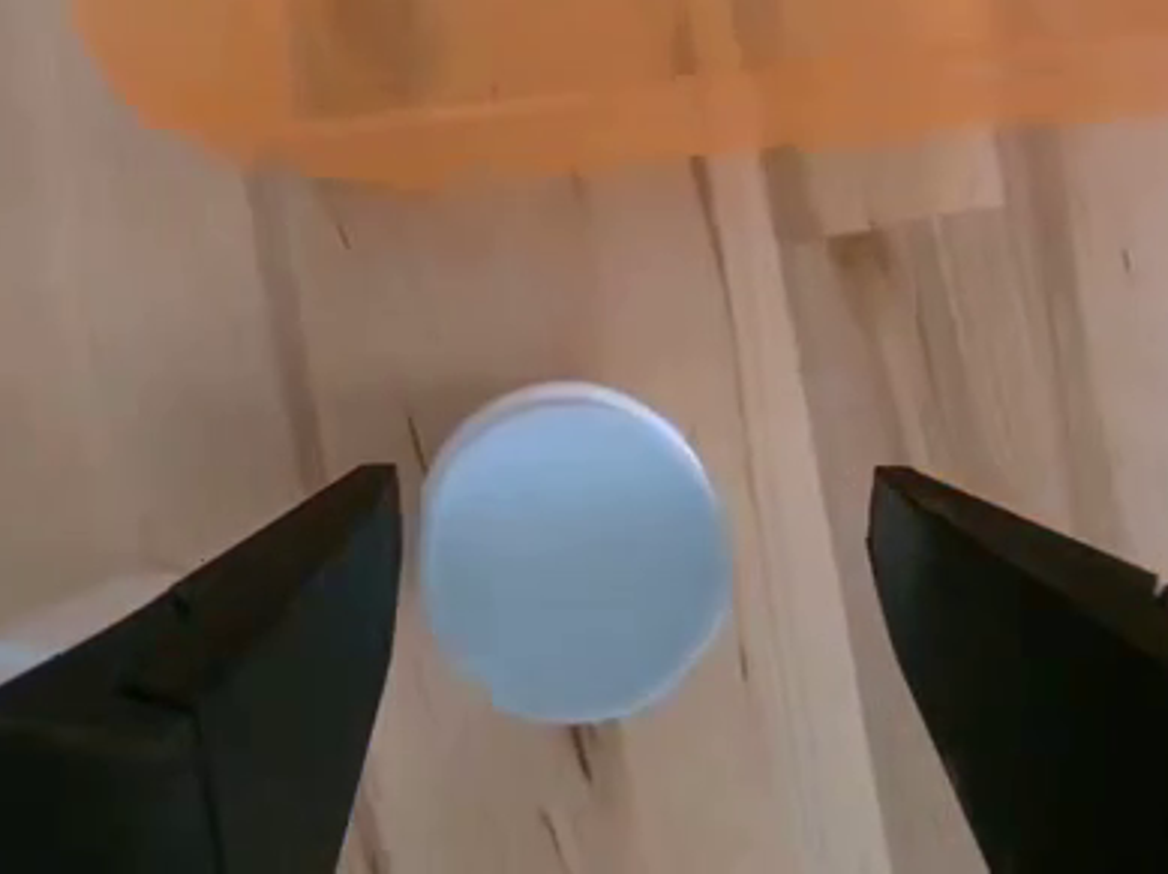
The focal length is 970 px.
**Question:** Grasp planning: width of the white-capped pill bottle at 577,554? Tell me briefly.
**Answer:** 3.6 centimeters

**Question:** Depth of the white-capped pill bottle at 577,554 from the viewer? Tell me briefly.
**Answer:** Somewhere near 11.0 centimeters.

